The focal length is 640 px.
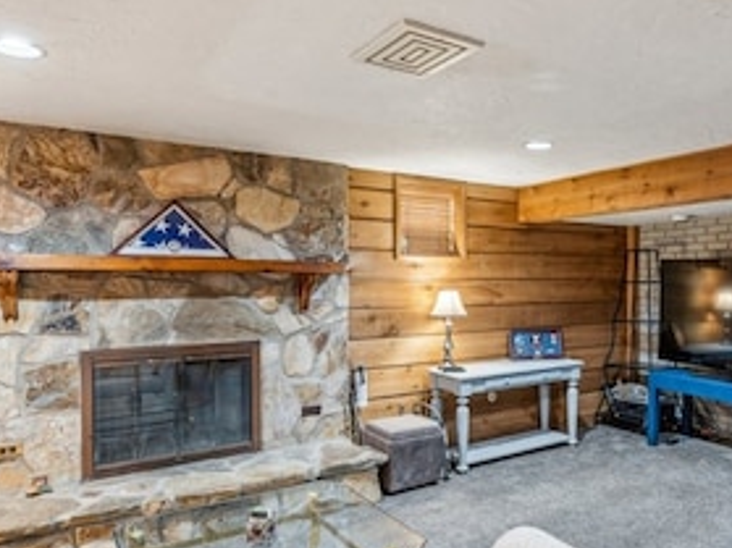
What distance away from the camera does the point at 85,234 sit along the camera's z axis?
377 centimetres

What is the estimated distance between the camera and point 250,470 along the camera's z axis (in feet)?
12.2

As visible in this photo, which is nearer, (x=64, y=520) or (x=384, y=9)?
(x=384, y=9)

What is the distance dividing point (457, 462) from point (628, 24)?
342 centimetres

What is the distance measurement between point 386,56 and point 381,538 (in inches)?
70.4

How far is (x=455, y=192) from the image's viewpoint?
4.88m

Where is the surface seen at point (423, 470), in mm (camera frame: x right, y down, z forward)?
(415, 1292, 4158)

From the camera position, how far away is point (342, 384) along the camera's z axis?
14.5 ft

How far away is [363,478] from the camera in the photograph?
402cm

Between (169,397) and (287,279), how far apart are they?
968 millimetres

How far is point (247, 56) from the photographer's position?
7.68 feet

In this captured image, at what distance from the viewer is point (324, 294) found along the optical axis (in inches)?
172

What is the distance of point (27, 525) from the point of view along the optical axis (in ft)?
10.3

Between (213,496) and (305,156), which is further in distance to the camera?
(305,156)

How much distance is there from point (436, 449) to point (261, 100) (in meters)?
2.48

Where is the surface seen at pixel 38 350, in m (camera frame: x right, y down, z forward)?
(-1.63, 0.40, 3.68)

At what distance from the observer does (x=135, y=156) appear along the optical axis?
12.7 ft

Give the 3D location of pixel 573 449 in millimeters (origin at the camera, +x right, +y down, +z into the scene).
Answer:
(1666, 1396, 4799)

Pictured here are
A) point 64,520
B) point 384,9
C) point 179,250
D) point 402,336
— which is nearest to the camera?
point 384,9

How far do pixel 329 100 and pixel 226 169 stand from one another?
1393 millimetres

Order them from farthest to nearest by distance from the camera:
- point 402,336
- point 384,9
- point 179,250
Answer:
point 402,336 → point 179,250 → point 384,9

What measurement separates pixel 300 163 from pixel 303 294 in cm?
85
